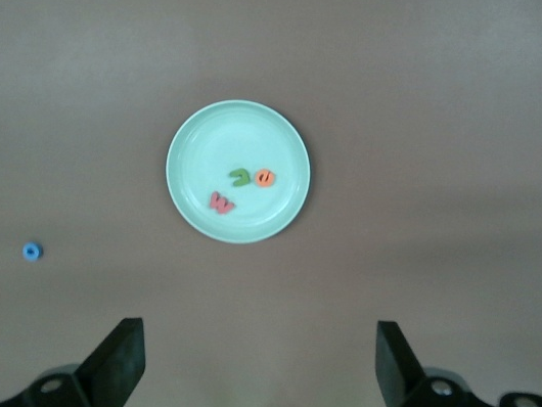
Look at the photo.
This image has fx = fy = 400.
What would you say the width of the blue plate is? Tell me briefly.
7.8 inches or so.
